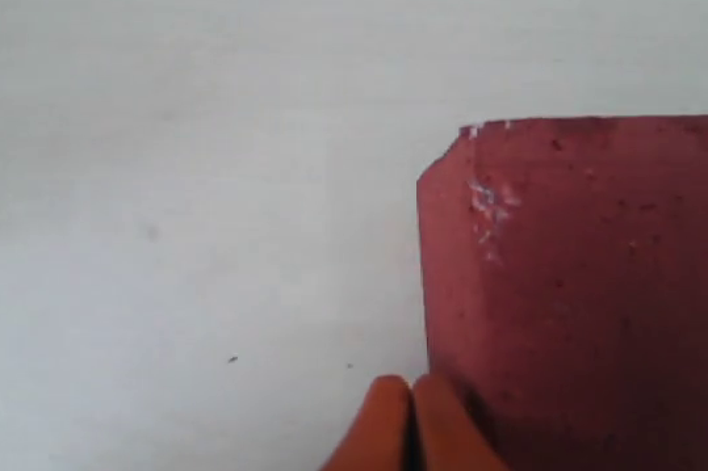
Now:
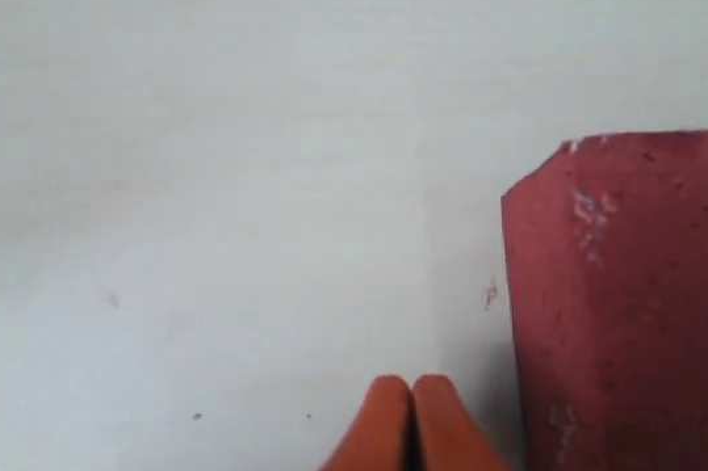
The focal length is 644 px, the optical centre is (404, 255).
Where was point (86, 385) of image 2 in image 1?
[132, 323]
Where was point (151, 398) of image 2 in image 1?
[200, 340]
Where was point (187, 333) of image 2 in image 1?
[239, 276]
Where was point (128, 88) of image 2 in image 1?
[183, 11]
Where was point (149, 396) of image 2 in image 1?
[198, 339]
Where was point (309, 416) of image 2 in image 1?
[361, 368]
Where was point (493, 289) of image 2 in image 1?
hidden
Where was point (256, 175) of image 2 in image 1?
[315, 113]
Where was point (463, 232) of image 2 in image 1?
hidden
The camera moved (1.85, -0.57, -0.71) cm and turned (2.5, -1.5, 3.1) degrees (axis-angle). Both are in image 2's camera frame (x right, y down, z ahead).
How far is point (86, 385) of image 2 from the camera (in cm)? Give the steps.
In image 1: (132, 323)
Lens distortion: small
Corrected for the turn = (132, 323) rotated by (-2.5, 1.5, -3.1) degrees = (155, 365)
Parallax in x = 155 - 86 = 69 px
Pixels from centre = 155 - 404 = -249 px
Depth = (focal length * move right - pixels from centre * move ahead) / parallax = (644 * 1.85 - (-249) * (-0.71)) / 69 = (1191.4 - 176.79) / 69 = 1014.61 / 69 = 14.7 cm
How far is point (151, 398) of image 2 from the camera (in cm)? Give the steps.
In image 1: (200, 340)
Lens distortion: small
Corrected for the turn = (200, 340) rotated by (-2.5, 1.5, -3.1) degrees = (223, 378)
Parallax in x = 223 - 151 = 72 px
Pixels from centre = 223 - 404 = -181 px
Depth = (focal length * move right - pixels from centre * move ahead) / parallax = (644 * 1.85 - (-181) * (-0.71)) / 72 = (1191.4 - 128.51) / 72 = 1062.89 / 72 = 14.8 cm
